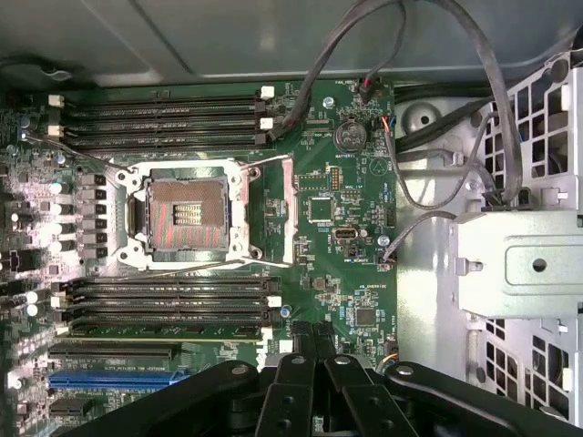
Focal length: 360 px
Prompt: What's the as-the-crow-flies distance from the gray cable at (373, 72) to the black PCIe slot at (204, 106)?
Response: 4.5 in

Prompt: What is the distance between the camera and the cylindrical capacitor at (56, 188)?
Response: 9.8 in

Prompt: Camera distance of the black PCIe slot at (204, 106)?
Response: 9.7 in

